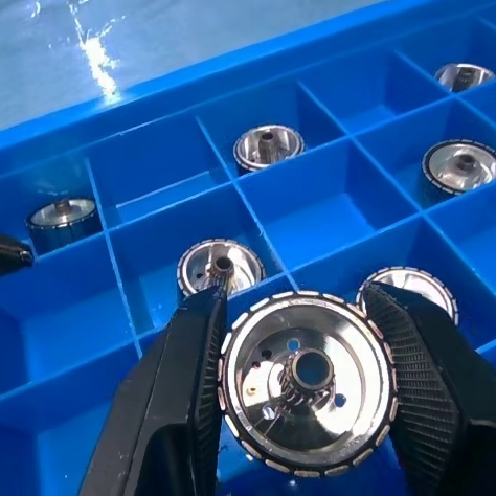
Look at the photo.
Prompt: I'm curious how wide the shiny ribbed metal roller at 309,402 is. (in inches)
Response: 1.4 inches

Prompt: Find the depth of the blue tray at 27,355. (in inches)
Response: 6.5 inches

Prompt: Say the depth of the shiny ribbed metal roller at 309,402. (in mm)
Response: 83 millimetres

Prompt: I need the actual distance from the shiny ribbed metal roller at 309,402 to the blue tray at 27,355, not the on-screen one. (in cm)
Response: 13.2 centimetres

